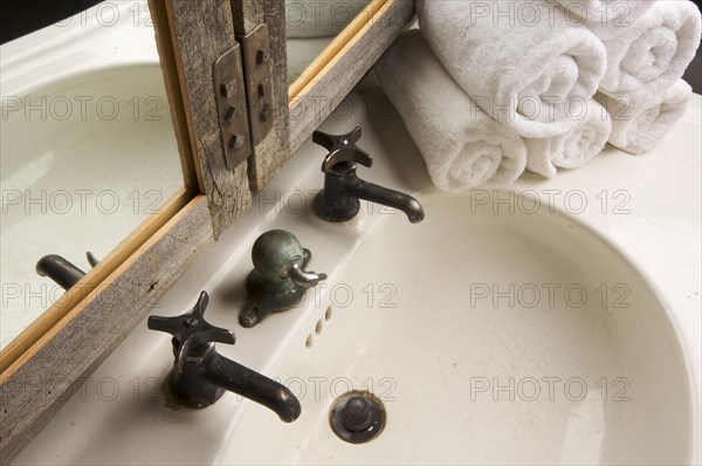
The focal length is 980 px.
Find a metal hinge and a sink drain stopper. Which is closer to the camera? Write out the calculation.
Metal hinge: pixel (245, 95), depth ≈ 77.5 cm
Sink drain stopper: pixel (357, 417), depth ≈ 95.5 cm
Comparison: 77.5 < 95.5
Closer: metal hinge
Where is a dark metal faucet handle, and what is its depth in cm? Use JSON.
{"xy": [191, 331], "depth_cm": 76.2}
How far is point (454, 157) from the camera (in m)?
0.952
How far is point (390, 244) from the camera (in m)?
1.024
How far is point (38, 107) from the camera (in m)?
0.768
